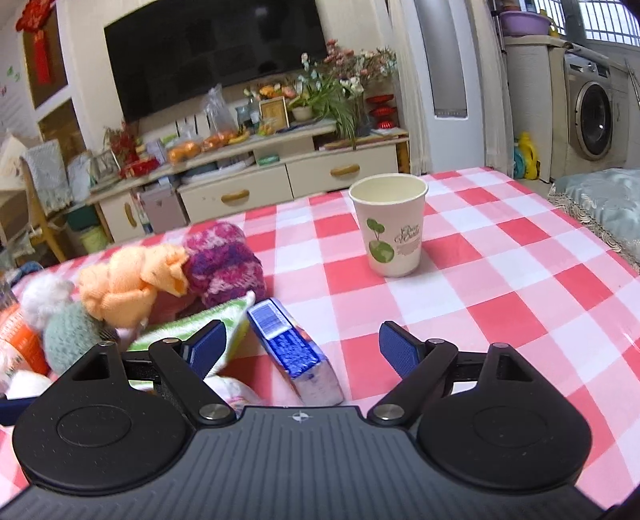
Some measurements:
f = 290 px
How far is the paper cup seen at (x=390, y=228) away from pixel (x=365, y=371)? Reply in plain English.
Answer: Measured in 3D, the distance from the paper cup seen at (x=390, y=228) to pixel (x=365, y=371) is 12.4 cm.
Identify the one closer to the camera: pixel (x=365, y=371) or the blue carton seen at (x=292, y=352). Reply in plain English.
Answer: Of pixel (x=365, y=371) and the blue carton seen at (x=292, y=352), the shallower in depth is the blue carton seen at (x=292, y=352).
I'm trying to figure out if the paper cup seen at (x=390, y=228) or pixel (x=180, y=85) is closer to the camera. Which? Reply in plain English.
Answer: Of the paper cup seen at (x=390, y=228) and pixel (x=180, y=85), nearest the camera position is the paper cup seen at (x=390, y=228).
Say which is nearer to the lens: pixel (x=145, y=438) or pixel (x=349, y=163). Reply in plain English.
Answer: Of the two, pixel (x=145, y=438) and pixel (x=349, y=163), the one nearest the camera is pixel (x=145, y=438).
Which of pixel (x=125, y=264) and pixel (x=62, y=246) is at the front, depth-wise? Reply in plain English.
Answer: Weighing pixel (x=125, y=264) against pixel (x=62, y=246) for camera distance, the nearer is pixel (x=125, y=264).
Please verify whether the lens is less than 6 cm from pixel (x=290, y=487). Yes or no?
Answer: Yes.
